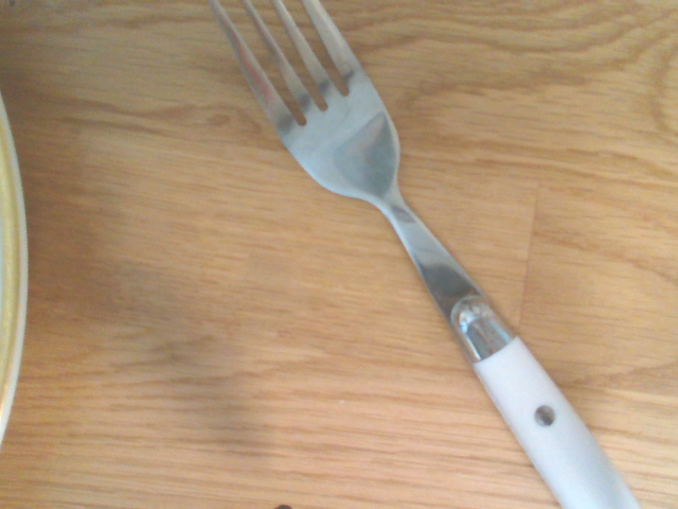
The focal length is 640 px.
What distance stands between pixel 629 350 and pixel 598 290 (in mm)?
18

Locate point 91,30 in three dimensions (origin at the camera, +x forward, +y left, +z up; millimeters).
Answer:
(173, 66, 58)

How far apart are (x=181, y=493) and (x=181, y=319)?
0.152ft

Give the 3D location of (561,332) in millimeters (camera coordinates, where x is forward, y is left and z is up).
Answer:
(174, -60, -23)

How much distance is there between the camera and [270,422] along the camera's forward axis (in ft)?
0.569

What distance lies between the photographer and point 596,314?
174mm

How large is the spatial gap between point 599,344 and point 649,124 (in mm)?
60

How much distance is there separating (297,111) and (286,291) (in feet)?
0.160

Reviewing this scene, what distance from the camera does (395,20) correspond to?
174 millimetres

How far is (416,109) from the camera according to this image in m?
0.174

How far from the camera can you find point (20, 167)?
174mm

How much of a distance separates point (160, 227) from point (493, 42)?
10.2 centimetres

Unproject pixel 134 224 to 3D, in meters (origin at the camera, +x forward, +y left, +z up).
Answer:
(0.174, 0.056, 0.007)

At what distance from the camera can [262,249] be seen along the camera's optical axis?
6.86 inches

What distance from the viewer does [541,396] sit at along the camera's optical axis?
0.544 feet

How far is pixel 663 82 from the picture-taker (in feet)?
0.570

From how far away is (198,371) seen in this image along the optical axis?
0.173 metres

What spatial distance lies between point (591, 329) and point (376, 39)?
0.097m
